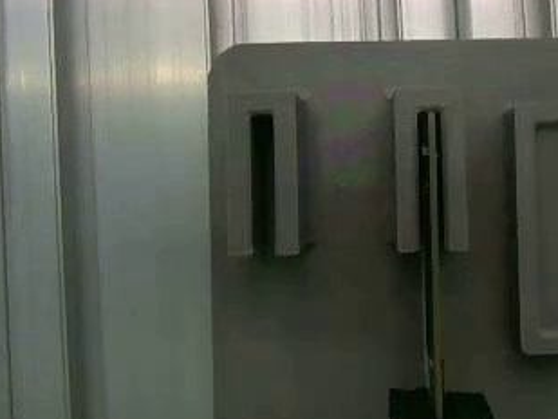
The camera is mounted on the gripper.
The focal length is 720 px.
- the spot at pixel 448,120 distance from viewpoint: 15 cm
- the spot at pixel 221,333 distance from lens: 18 cm
- range to the spot at pixel 76,298: 19 cm
- distance from the spot at pixel 448,120 to the spot at pixel 428,275: 3 cm
- straight-line distance the spot at pixel 347,215 to the spot at pixel 221,333: 4 cm
- Distance (the spot at pixel 311,89, the spot at pixel 288,376): 7 cm
- the spot at pixel 428,275 depth: 16 cm
- range to the spot at pixel 288,376: 18 cm
